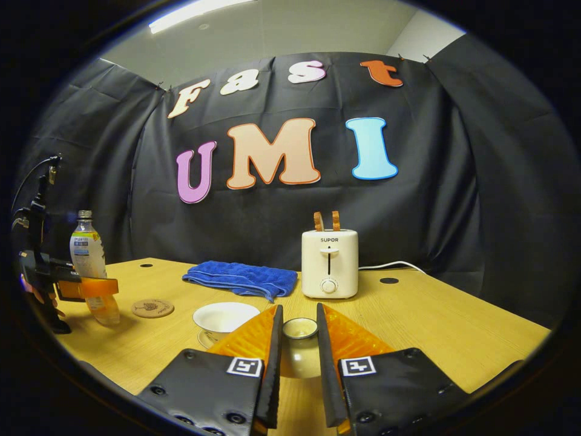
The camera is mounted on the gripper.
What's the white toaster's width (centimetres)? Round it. 13 centimetres
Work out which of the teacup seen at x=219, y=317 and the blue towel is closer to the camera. the teacup
